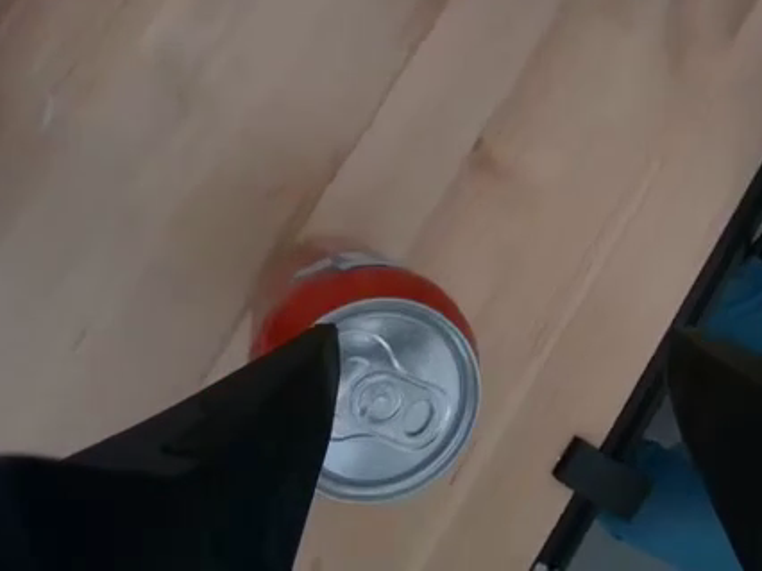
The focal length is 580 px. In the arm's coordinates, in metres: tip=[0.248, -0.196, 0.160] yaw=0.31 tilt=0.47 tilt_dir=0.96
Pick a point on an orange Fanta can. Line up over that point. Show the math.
Orange Fanta can: at (378, 382)
Spot straight below the gripper: (434, 316)
Gap right in the picture ≈ -0.015 m
Gap up in the picture ≈ -0.015 m
Picture right, in the arm's axes = (cos(yaw), sin(yaw)) = (cos(0.31), sin(0.31)) = (0.952, 0.305)
Picture up, in the arm's axes = (-sin(yaw), cos(yaw)) = (-0.305, 0.952)
Move = gap right * picture right + gap up * picture up = -0.015 * (0.952, 0.305) + (-0.015) * (-0.305, 0.952) = (-0.010, -0.019) m
Target = tip + move = (0.248, -0.196) + (-0.010, -0.019) = (0.238, -0.215) m
Length of the move = sqrt((-0.010)^2 + (-0.019)^2) = 0.021 m
Lined up already (within 0.02 m)? 0.021 >= 0.02, so no
